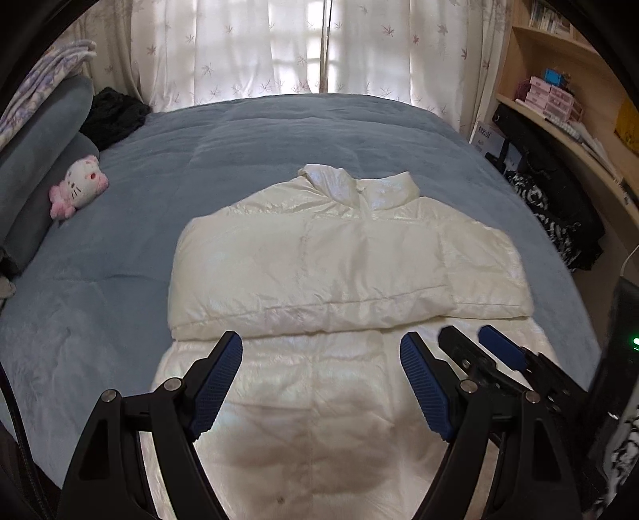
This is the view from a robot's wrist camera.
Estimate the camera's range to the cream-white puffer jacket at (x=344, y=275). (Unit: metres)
0.285 m
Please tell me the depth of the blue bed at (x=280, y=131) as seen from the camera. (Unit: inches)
25.3 in
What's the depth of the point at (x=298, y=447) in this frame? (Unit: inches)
7.6 in
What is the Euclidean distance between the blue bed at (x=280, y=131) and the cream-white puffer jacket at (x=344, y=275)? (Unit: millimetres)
569 mm
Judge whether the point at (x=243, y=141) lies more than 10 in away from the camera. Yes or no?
yes
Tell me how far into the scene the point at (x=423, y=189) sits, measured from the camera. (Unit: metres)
0.508 m
